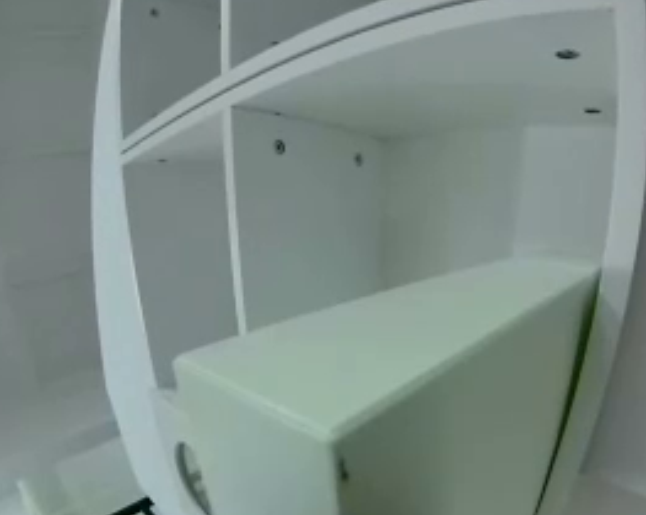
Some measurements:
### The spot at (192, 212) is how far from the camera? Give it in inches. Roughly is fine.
25 inches or so.

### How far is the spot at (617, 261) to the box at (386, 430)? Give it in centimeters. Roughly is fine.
Roughly 18 centimeters in a straight line.

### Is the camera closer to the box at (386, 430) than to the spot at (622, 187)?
yes

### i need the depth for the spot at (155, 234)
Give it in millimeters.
606 millimeters.

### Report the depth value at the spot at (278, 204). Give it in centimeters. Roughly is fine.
Around 40 centimeters.

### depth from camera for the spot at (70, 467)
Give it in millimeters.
I'd estimate 2888 millimeters.

